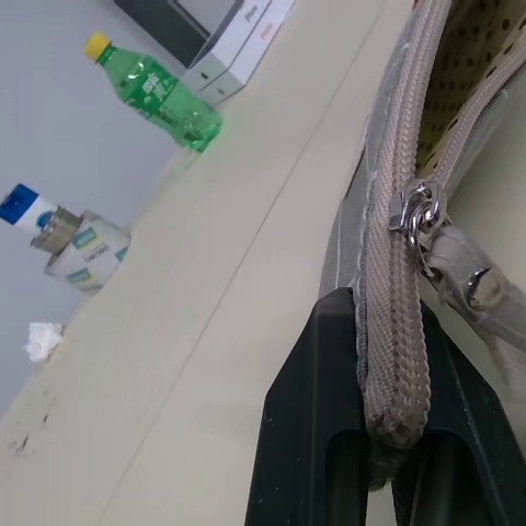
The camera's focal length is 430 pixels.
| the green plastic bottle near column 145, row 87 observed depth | 18.4 inches |
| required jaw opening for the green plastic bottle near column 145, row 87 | 2.1 inches |
